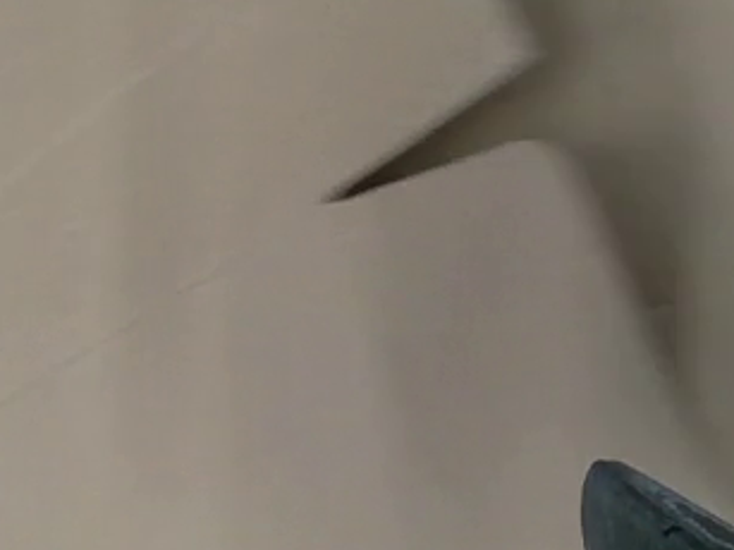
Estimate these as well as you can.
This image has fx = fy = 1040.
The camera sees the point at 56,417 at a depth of 13in.
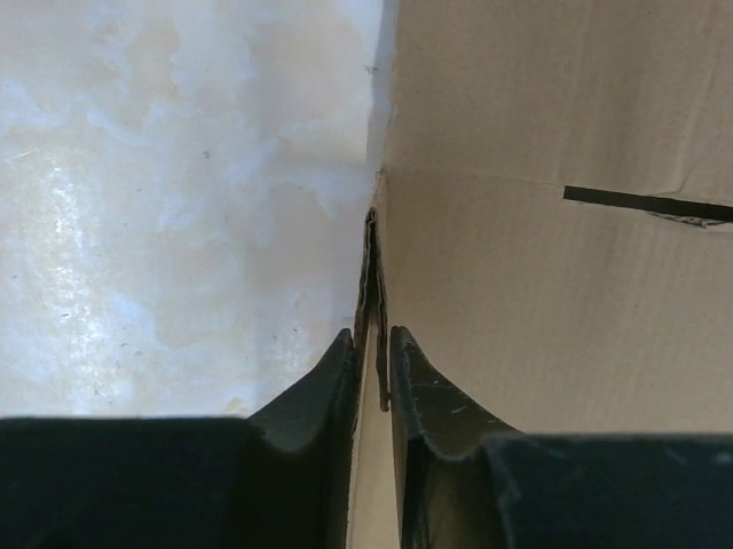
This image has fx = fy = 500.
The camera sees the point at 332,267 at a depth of 7in.
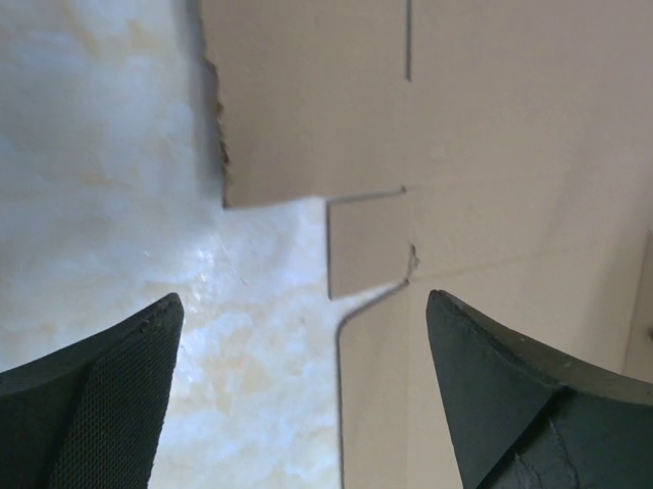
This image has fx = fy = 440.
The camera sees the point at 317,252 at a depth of 9in.
